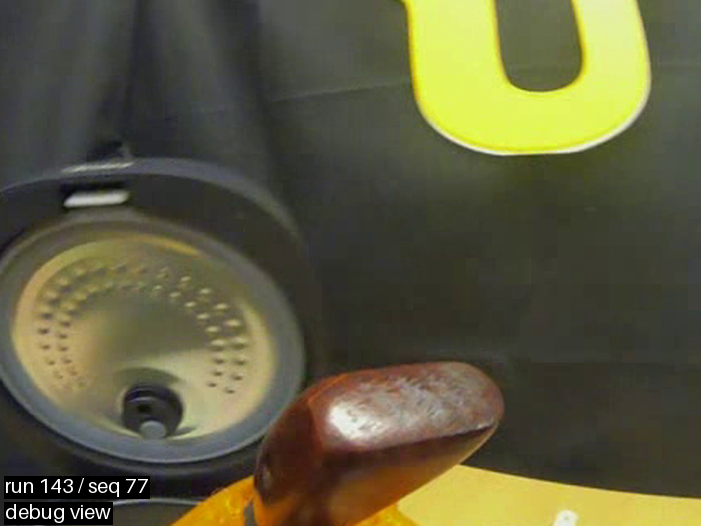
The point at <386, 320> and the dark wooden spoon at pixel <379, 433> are 67.5cm apart.
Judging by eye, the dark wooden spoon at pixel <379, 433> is 7.1cm from the camera.
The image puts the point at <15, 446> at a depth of 82.3cm.
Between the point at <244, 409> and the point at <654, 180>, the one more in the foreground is the point at <244, 409>.
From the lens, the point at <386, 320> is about 74.2cm away.
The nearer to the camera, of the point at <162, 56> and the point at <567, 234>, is the point at <567, 234>.
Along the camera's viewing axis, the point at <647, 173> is 55.7cm out.
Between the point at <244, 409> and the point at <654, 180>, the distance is 54.2cm.
